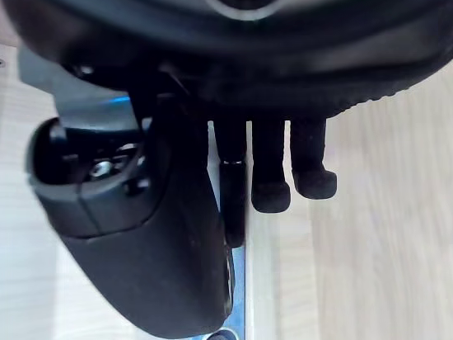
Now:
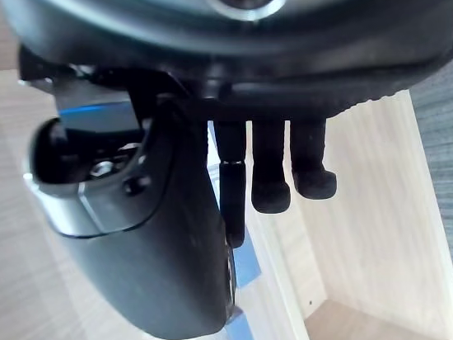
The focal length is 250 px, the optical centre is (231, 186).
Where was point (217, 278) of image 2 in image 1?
on the gripper
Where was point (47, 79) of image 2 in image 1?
on the gripper
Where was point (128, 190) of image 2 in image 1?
on the gripper
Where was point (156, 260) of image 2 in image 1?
on the gripper
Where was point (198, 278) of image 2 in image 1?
on the gripper
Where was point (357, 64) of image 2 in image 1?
on the gripper
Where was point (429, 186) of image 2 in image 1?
out of view
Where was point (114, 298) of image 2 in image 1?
on the gripper
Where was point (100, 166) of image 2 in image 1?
on the gripper
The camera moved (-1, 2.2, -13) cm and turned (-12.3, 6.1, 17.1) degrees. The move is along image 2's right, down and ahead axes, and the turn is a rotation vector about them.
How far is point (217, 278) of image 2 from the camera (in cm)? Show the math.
In image 1: it moves with the camera, so can't triangulate
Depth by eye ≈ 7.5 cm
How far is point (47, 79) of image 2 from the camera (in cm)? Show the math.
In image 1: it moves with the camera, so can't triangulate
Depth by eye ≈ 4.9 cm
